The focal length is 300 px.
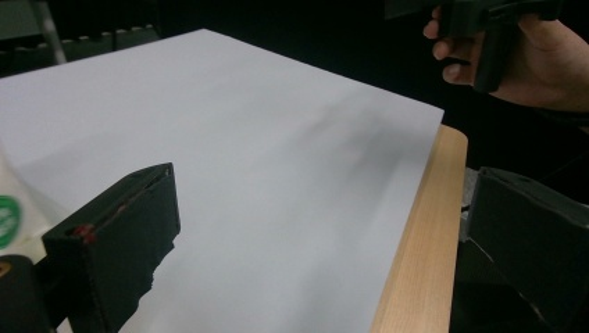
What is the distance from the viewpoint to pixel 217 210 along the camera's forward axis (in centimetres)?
26.4

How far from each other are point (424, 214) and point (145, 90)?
0.384 metres

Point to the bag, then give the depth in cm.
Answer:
(7, 221), 15.0 cm

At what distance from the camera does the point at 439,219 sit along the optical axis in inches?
12.53

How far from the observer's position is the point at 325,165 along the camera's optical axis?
336mm

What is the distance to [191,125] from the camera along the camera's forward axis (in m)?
0.360

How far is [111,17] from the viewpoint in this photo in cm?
199.3

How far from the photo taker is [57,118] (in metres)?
0.332

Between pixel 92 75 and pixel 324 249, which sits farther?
pixel 92 75

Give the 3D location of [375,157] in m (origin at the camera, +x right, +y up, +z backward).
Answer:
(0.097, 0.011, -0.363)

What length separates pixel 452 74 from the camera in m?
0.322

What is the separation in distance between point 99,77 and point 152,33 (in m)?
2.134

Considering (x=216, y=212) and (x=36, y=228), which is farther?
(x=216, y=212)

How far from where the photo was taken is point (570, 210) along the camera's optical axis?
0.062m

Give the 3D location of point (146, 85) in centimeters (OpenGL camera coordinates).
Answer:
(-20.7, 11.4, -41.9)

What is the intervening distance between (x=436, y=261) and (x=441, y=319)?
0.056 m

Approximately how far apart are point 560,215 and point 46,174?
34.5 centimetres

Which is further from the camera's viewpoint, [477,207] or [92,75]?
[92,75]
